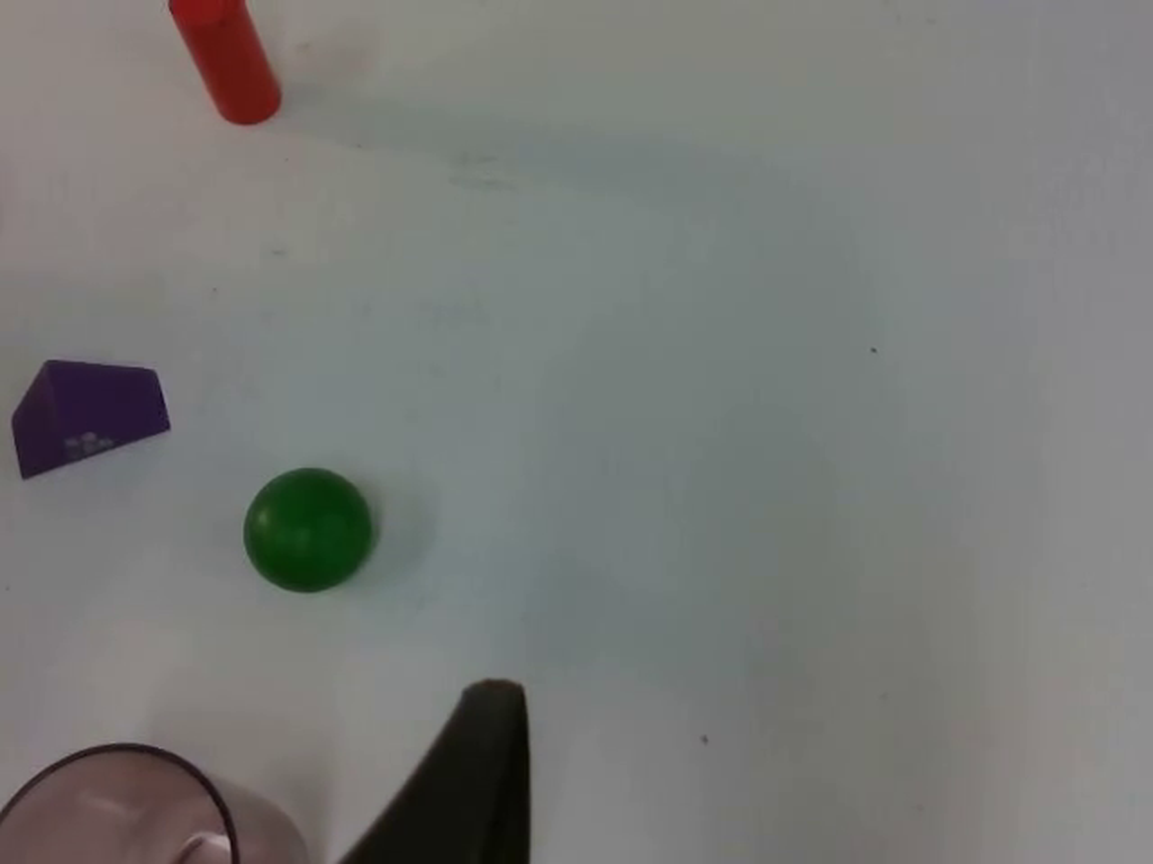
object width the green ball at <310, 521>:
4 cm
